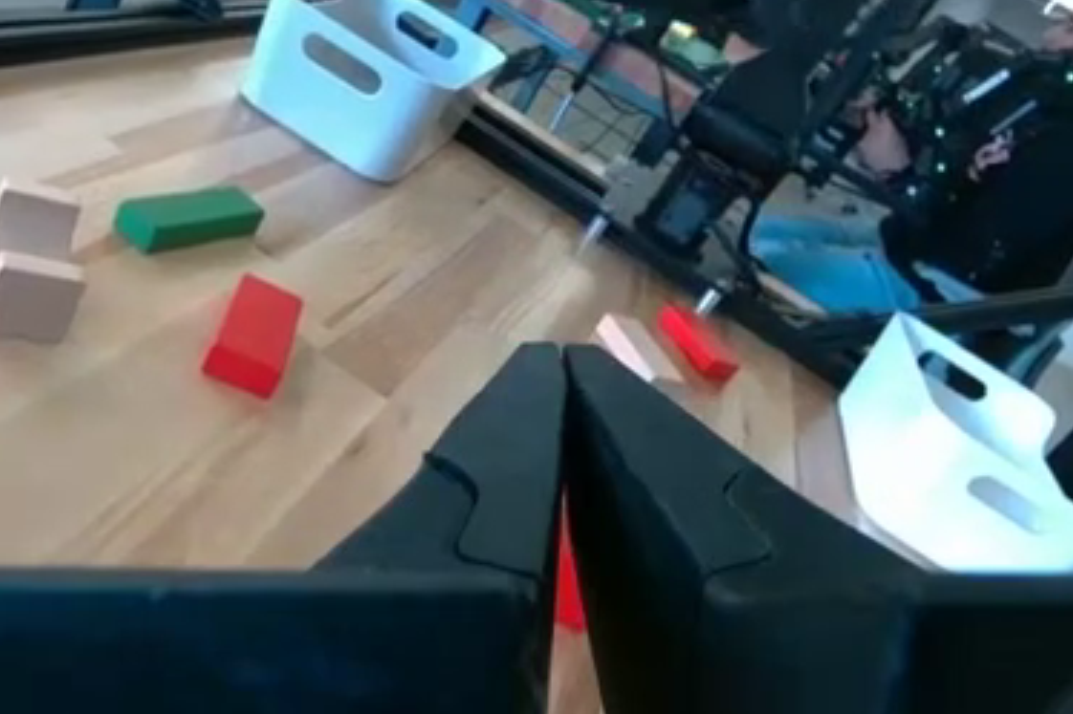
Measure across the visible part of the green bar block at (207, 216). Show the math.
True size ≈ 7.5 cm
Edges: (116, 229), (261, 210)
Size in pixels = √((261 - 116)² + (229 - 210)²) = 146 px
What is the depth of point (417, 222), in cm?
60.5
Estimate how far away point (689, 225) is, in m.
0.755
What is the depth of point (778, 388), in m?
0.684
